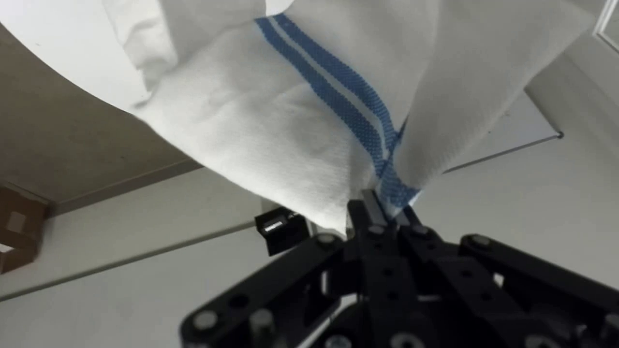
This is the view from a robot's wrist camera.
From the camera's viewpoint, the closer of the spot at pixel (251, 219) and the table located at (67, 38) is the table located at (67, 38).
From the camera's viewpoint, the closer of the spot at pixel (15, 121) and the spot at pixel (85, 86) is the spot at pixel (85, 86).
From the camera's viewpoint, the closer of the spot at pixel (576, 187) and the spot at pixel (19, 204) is the spot at pixel (576, 187).
